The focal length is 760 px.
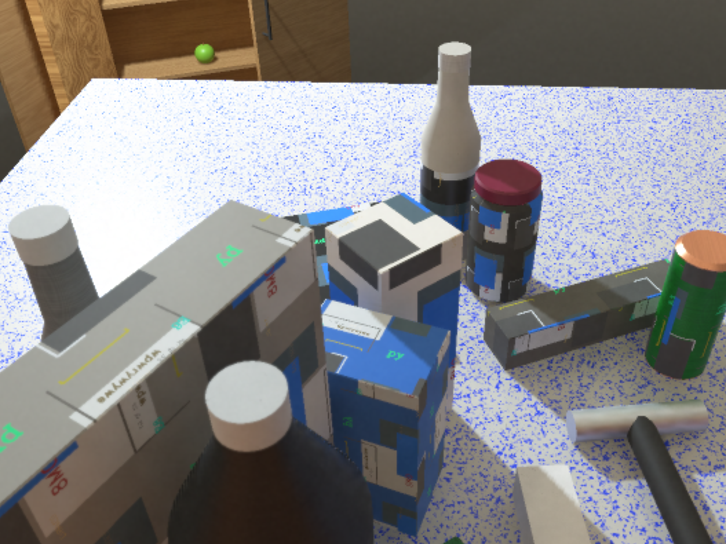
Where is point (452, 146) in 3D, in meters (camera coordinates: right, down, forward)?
(0.086, -0.121, 0.731)

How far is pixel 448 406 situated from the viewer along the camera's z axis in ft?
2.166

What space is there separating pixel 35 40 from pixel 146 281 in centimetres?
196.4

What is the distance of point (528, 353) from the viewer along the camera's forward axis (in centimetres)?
69.3

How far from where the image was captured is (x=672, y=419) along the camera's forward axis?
2.034ft

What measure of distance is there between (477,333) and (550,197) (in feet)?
0.846

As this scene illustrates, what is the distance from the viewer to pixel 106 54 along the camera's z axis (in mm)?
2232

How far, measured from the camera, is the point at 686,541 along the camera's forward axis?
53.6 cm

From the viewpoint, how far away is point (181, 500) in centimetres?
31.3

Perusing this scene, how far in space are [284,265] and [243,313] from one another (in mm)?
35

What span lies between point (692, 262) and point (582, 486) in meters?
0.199

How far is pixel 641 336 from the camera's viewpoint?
2.382 ft

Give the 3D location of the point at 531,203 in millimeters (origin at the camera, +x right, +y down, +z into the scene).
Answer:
(155, -64, 699)

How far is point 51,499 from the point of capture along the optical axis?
29.3cm

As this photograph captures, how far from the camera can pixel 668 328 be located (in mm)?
652

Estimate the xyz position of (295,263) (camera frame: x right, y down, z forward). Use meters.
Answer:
(-0.035, -0.004, 0.391)
